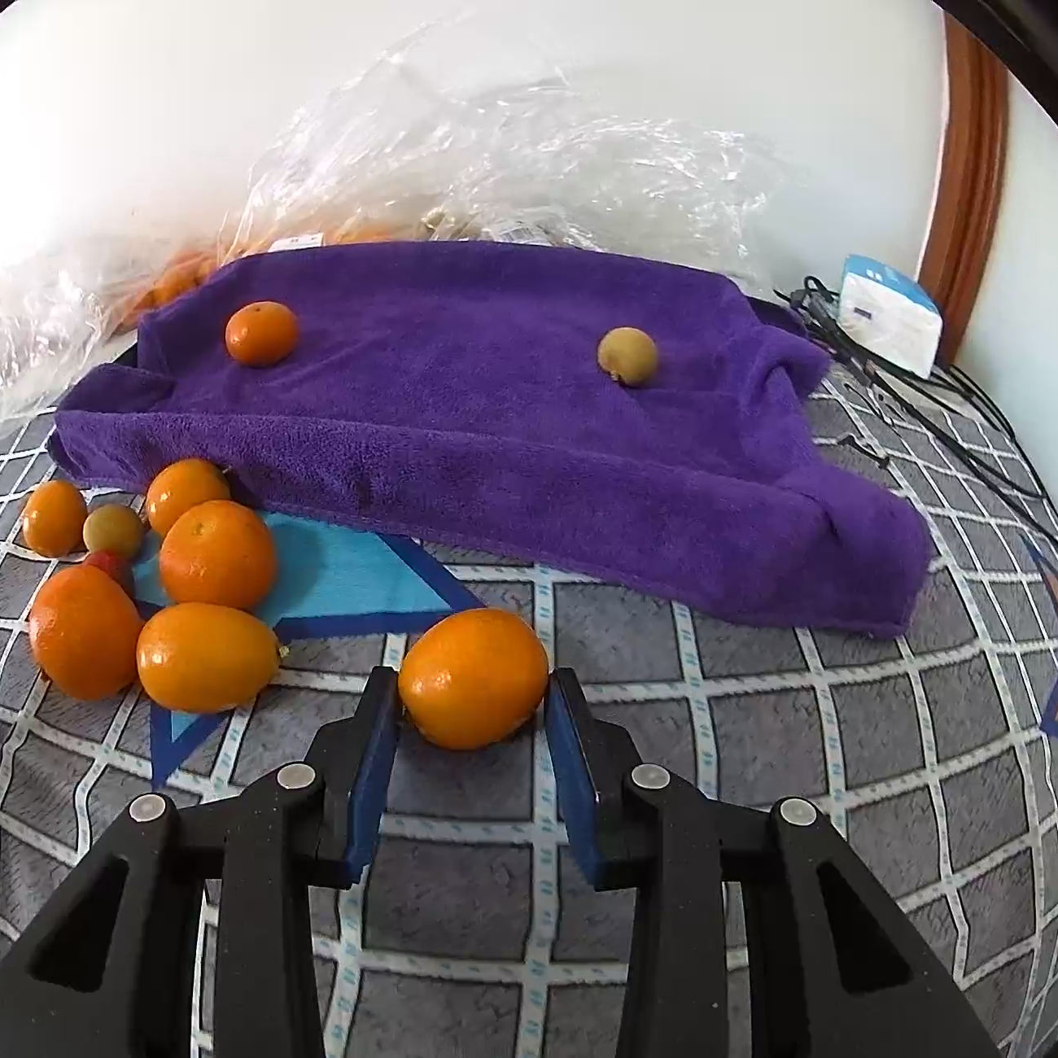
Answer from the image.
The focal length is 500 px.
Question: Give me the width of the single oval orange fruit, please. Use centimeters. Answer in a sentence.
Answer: Measured across, the single oval orange fruit comes to 3.5 cm.

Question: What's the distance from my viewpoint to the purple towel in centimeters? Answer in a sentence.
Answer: The purple towel appears at a camera distance of 13.8 cm.

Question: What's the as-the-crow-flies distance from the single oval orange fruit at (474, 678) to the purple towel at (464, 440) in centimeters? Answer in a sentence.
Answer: Going straight from the single oval orange fruit to the purple towel covers 6.7 cm.

